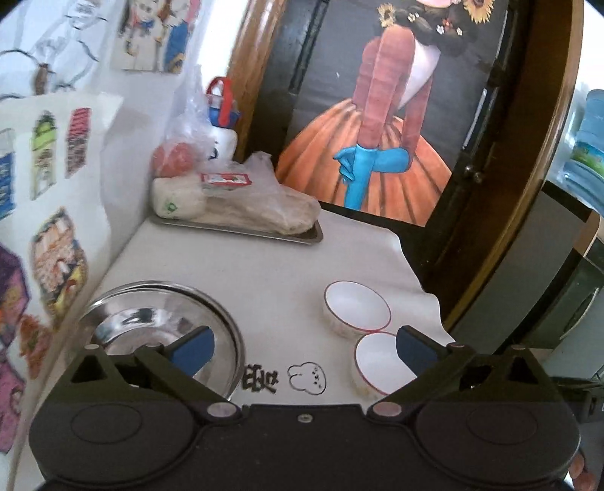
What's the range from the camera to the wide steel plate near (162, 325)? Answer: roughly 249 mm
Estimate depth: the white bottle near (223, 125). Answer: roughly 447 mm
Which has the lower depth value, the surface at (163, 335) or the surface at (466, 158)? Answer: the surface at (163, 335)
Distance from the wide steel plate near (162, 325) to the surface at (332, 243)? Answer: roughly 340 mm
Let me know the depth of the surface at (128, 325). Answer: roughly 231 mm
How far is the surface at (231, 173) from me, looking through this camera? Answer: roughly 448 mm
